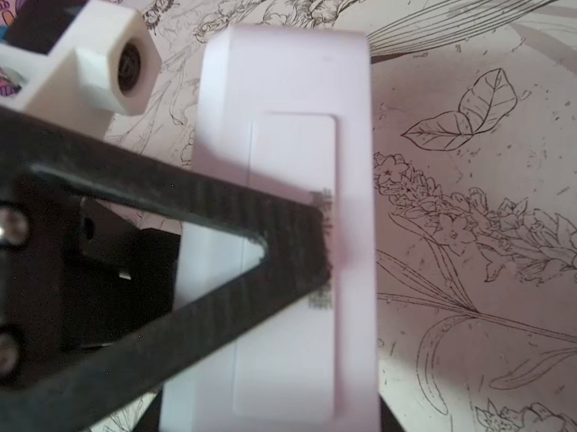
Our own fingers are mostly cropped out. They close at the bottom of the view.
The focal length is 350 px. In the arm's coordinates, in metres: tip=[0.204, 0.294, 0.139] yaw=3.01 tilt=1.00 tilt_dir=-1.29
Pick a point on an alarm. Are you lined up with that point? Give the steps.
Alarm: at (291, 361)
Spot straight below the gripper: (265, 408)
Gap right in the picture ~ 0.018 m
Gap up in the picture ~ 0.010 m
Picture right, in the arm's axes = (cos(yaw), sin(yaw)) = (cos(3.01), sin(3.01)) = (-0.991, 0.131)
Picture up, in the arm's axes = (-sin(yaw), cos(yaw)) = (-0.131, -0.991)
Move = gap right * picture right + gap up * picture up = 0.018 * (-0.991, 0.131) + 0.010 * (-0.131, -0.991) = (-0.019, -0.008) m
New position = tip + move = (0.204, 0.294) + (-0.019, -0.008) = (0.185, 0.286) m
Distance to move = sqrt((-0.019)**2 + (-0.008)**2) = 0.021 m
Lined up (within 0.02 m)? 0.021 >= 0.02, so no
